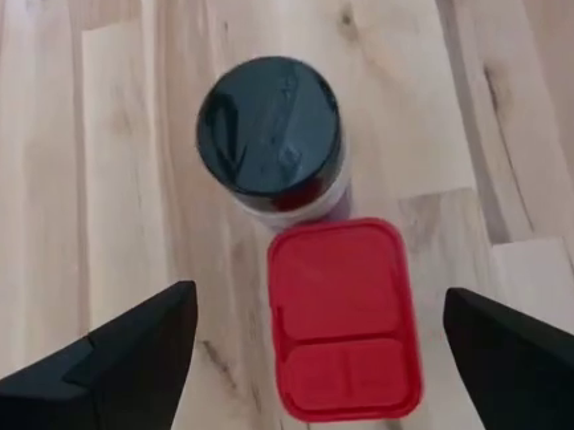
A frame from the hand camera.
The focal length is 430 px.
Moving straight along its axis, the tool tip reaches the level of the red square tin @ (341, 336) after 2.4cm.
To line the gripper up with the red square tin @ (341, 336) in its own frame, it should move 0.9cm right and 2.6cm down.
